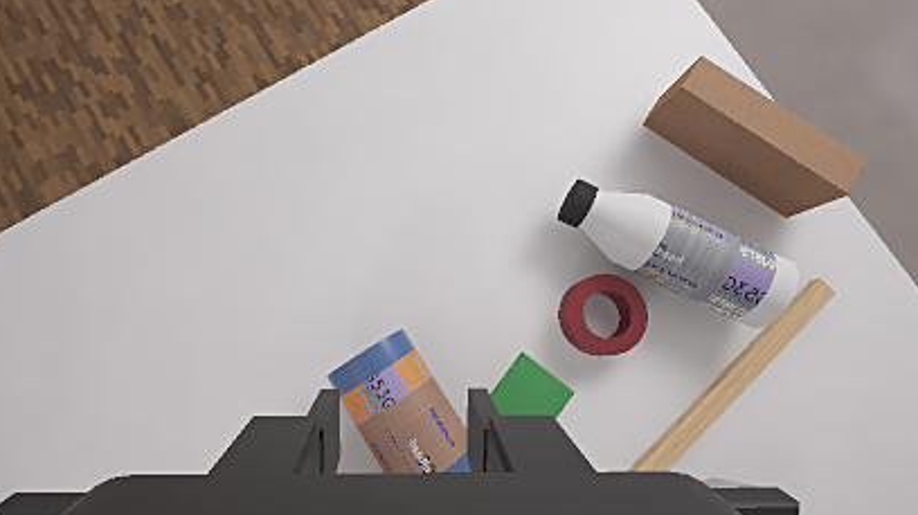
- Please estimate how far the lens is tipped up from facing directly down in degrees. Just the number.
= 13
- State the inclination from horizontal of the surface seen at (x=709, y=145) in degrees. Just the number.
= 90
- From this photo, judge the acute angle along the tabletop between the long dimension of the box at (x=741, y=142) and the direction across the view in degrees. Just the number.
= 34
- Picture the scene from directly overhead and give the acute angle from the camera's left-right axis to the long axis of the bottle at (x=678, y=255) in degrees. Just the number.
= 25
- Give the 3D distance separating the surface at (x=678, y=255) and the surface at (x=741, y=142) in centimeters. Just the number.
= 9
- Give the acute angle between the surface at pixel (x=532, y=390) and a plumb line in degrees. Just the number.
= 90
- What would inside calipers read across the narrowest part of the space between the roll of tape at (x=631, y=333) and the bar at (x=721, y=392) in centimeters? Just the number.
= 6
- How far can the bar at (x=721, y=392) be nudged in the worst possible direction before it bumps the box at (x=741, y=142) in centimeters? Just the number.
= 5
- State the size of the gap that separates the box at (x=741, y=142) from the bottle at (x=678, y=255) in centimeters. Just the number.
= 4
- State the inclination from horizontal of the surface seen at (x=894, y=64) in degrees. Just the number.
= 90
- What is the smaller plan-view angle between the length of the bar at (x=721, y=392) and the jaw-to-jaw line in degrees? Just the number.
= 42
